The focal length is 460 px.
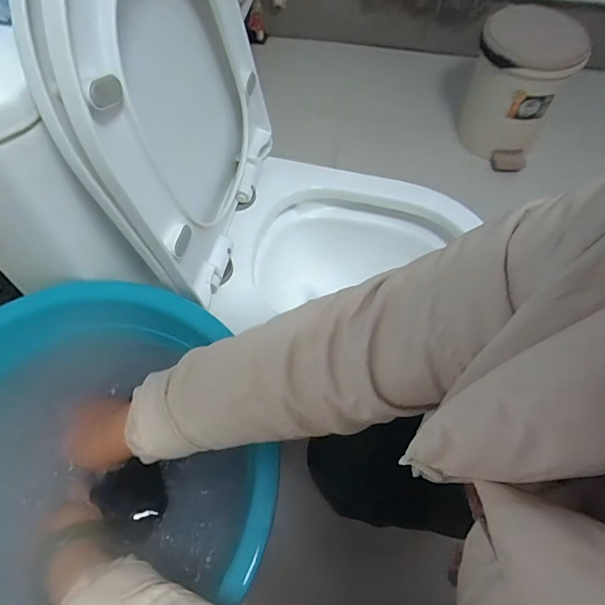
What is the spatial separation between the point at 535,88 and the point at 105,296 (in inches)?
44.56

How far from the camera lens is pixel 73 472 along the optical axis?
49.7 cm

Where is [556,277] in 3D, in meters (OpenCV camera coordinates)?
(0.123, -0.012, 0.219)

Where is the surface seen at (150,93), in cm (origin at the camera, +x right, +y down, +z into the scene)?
(-21.8, -30.0, 65.6)

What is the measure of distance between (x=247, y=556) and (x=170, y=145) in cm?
58.1

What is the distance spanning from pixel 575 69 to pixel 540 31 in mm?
131

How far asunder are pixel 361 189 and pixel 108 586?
64.4cm

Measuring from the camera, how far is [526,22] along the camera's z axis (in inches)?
45.08

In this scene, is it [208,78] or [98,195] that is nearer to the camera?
[98,195]

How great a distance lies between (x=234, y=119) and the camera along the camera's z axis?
0.700 meters

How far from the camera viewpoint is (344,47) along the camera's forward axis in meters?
1.696

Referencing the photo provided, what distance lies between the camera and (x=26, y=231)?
0.482 metres

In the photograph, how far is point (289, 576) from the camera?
877mm

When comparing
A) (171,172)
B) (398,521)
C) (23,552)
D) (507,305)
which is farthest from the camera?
(171,172)

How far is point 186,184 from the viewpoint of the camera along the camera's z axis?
76.2cm

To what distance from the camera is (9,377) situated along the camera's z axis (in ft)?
1.711

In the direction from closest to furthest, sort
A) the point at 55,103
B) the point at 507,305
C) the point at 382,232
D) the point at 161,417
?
the point at 507,305 → the point at 55,103 → the point at 161,417 → the point at 382,232

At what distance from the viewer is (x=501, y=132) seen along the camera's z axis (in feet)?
4.083

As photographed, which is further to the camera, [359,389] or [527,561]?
[359,389]

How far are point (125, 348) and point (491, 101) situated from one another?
3.659 feet

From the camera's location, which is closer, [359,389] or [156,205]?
[359,389]

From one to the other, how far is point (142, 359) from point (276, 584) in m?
0.577

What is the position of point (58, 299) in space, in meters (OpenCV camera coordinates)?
(-0.278, -0.003, 0.531)
